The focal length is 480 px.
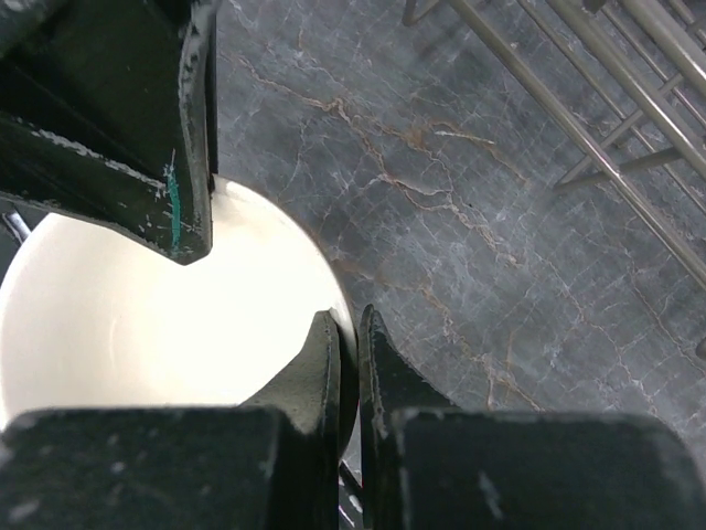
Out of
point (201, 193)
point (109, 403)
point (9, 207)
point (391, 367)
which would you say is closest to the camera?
point (391, 367)

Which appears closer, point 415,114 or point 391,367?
point 391,367

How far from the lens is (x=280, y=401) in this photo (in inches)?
3.15

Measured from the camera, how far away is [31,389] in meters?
0.151

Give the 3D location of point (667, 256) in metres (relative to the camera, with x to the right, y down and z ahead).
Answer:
(0.179, -0.005, 0.267)

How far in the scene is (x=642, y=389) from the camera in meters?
0.267

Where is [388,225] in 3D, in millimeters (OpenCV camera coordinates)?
(20, -22, 264)

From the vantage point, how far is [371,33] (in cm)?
26.4

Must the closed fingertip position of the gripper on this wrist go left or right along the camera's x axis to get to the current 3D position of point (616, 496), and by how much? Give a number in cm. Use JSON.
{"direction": "right", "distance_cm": 1.7}

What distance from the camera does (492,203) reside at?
0.265 m

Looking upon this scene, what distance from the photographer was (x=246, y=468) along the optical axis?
32 mm

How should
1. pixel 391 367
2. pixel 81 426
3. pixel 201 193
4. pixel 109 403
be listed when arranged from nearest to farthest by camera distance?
pixel 81 426 → pixel 391 367 → pixel 201 193 → pixel 109 403

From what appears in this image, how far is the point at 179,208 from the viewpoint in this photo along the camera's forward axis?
13.7 cm

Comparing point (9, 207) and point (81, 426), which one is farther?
point (9, 207)

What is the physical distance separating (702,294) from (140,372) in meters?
0.293

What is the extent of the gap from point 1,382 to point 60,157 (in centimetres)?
7.8

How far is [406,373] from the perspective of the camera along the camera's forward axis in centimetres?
9.4

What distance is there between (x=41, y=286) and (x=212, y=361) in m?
0.061

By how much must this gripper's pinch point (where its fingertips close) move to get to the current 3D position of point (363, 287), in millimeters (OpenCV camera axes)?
(6, -5, 114)

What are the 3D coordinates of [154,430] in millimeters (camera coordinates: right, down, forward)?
(-14, 12, 34)

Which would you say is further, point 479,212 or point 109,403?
point 479,212

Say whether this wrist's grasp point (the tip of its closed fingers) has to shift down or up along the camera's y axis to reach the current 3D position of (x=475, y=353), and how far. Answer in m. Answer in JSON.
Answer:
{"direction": "down", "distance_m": 0.032}

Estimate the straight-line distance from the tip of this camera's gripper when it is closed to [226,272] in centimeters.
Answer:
5.0

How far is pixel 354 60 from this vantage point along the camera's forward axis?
0.864 feet

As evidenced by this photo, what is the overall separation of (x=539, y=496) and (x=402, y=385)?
0.187 feet

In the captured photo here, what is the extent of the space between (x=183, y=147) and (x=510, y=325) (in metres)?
0.206

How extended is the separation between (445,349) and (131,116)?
202 mm
